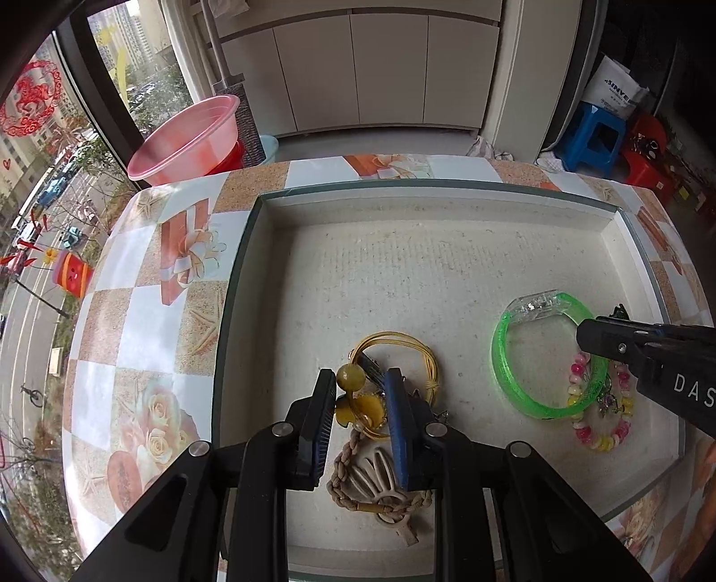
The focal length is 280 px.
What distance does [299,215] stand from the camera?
178 mm

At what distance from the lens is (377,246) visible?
6.93 inches

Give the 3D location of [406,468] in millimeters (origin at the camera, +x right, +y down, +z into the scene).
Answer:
(12, 44, 64)

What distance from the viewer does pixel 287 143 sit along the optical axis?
1.145 m

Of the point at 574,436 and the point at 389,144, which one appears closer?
the point at 574,436

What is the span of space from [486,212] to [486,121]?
1.228 meters

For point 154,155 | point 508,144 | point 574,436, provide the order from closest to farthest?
point 574,436 → point 154,155 → point 508,144

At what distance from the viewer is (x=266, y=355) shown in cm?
14.9

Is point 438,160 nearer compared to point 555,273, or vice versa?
point 555,273

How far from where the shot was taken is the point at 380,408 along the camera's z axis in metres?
0.120

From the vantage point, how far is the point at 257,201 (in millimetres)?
158

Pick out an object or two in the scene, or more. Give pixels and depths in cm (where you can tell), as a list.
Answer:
- bangle [537,358]
- shallow white tray [448,269]: 16.5 cm
- shell charm [376,484]: 11.6 cm
- yellow beaded cord bracelet [403,349]
- pink basin [188,139]

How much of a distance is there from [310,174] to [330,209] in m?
0.071

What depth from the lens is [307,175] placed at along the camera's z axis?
0.219 metres

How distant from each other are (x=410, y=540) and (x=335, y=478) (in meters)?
0.050

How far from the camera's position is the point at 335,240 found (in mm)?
180

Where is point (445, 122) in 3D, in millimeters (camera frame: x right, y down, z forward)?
(392, -854, 1036)

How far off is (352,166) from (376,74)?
3.332 ft
